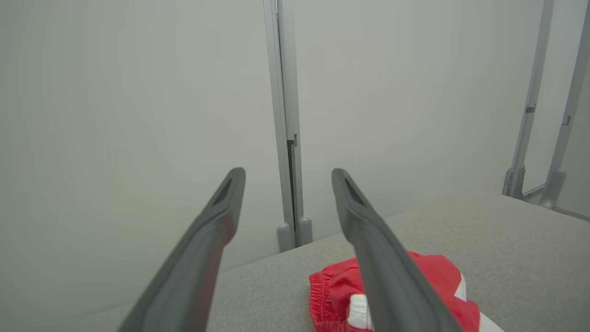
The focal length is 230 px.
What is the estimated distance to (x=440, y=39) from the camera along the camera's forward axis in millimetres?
680

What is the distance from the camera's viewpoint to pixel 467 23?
27.47 inches

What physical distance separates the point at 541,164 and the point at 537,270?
1.111m

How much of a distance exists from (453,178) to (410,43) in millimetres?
557

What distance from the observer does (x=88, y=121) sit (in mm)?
437

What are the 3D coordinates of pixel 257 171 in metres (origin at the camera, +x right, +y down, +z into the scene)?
(-0.098, 0.027, 0.595)

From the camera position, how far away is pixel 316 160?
0.647m

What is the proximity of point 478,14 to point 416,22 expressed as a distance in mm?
273

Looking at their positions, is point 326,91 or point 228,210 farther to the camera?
point 326,91

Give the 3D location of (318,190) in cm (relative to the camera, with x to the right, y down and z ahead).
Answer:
(7.1, 8.6, 67.9)

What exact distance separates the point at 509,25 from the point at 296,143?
90.1cm

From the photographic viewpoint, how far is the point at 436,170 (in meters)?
0.836

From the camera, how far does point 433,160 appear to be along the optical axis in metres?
0.813

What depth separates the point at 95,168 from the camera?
1.520 feet

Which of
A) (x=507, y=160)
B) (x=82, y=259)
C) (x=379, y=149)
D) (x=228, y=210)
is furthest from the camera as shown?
(x=507, y=160)

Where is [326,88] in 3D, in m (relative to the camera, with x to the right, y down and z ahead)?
(0.084, -0.194, 0.595)

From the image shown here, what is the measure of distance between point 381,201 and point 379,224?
2.522ft

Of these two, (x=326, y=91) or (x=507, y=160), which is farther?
(x=507, y=160)

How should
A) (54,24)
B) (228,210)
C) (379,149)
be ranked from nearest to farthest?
(228,210), (54,24), (379,149)

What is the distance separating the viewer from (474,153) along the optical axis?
2.912 ft

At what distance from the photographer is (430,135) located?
0.776m

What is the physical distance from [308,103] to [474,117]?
0.683 m

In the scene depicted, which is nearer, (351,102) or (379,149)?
(351,102)
